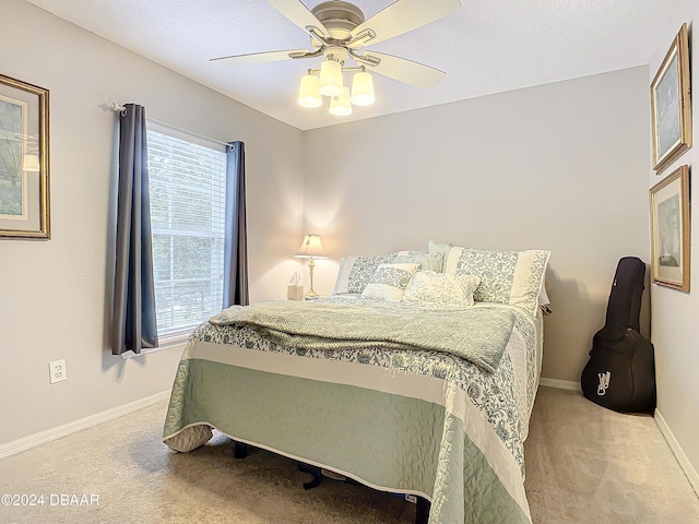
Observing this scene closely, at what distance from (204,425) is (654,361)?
106 inches

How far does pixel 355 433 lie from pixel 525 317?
1.34 meters

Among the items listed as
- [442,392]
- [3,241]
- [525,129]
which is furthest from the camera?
[525,129]

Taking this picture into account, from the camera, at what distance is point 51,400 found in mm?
2252

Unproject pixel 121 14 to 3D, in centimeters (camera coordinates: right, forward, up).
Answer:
(-127, 224, 137)

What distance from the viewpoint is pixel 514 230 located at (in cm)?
326

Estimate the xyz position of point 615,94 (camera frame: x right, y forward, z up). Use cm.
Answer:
(191, 290, 121)

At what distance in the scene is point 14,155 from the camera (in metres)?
2.08

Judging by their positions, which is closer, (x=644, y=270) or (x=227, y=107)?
(x=644, y=270)

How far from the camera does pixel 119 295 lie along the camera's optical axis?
248 cm

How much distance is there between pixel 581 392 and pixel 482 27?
8.51 ft

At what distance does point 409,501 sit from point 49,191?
2397 millimetres

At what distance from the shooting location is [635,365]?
2.55 m

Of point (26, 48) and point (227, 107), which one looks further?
point (227, 107)

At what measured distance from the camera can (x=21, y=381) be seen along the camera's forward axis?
2.13 metres

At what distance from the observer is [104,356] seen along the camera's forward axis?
2527mm

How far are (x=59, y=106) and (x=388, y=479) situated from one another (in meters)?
2.57

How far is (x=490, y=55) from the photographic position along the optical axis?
104 inches

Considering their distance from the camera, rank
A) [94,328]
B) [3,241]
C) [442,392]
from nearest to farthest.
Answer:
[442,392], [3,241], [94,328]

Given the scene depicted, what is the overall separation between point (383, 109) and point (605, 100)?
1.75 m

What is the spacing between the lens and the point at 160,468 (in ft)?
6.25

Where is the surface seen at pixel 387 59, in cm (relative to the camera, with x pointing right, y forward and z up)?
(19, 200, 101)

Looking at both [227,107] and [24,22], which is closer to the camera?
[24,22]
